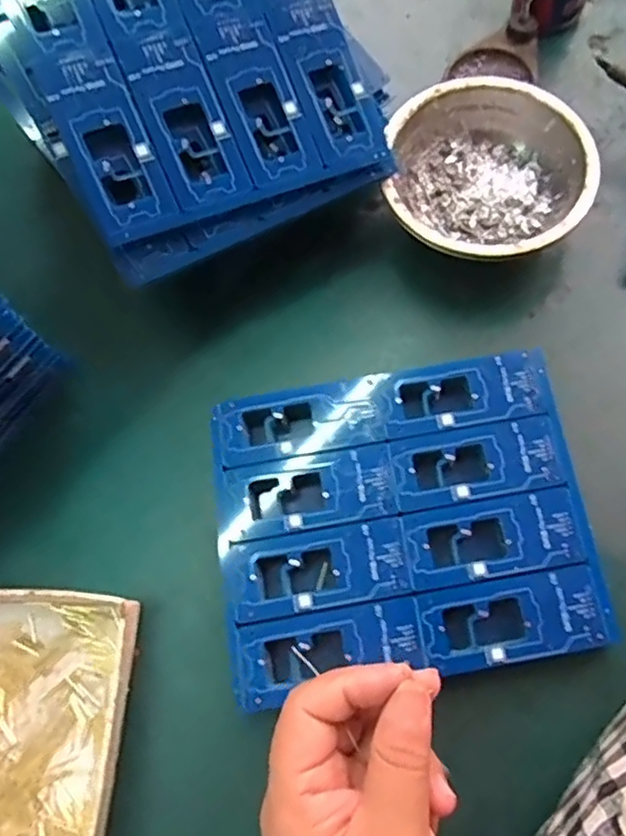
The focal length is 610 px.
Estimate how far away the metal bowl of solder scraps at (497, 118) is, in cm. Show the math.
Edges: (382, 183), (600, 181)
True size ≈ 13.7 cm
Size in pixels = sqrt((600 - 382)^2 + (183 - 181)^2) = 218 px
Depth = focal length * true size / size in pixels = 610 * 13.7 / 218 = 38.3 cm
